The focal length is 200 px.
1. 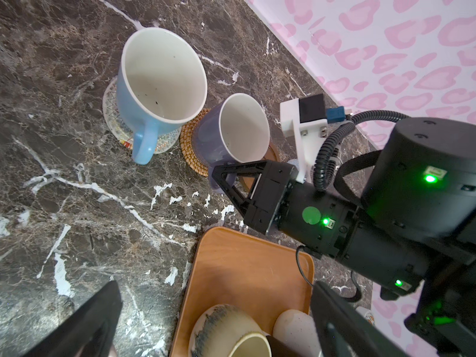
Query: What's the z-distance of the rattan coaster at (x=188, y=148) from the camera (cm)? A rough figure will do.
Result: 30 centimeters.
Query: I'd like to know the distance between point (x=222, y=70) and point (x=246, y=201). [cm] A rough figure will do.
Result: 25 centimeters.
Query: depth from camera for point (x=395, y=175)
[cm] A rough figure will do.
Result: 14 centimeters.
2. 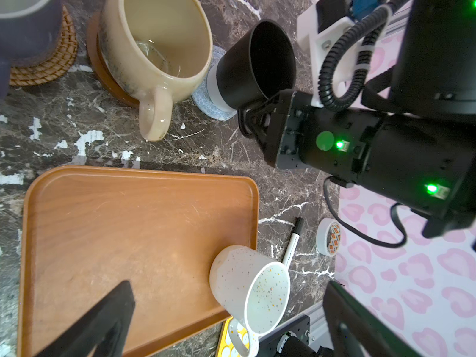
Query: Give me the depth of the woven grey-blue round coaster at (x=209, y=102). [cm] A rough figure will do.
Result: 30 centimeters.
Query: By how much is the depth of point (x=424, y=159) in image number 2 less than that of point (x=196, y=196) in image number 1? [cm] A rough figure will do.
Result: 19 centimeters.
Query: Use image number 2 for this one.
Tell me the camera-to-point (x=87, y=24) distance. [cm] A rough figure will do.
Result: 21 centimeters.
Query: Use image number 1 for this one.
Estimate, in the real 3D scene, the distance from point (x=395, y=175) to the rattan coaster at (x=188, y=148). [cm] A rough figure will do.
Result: 24 centimeters.
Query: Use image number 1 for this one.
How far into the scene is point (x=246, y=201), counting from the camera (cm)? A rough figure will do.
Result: 22 centimeters.
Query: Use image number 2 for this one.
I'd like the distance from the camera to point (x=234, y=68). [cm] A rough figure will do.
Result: 24 centimeters.
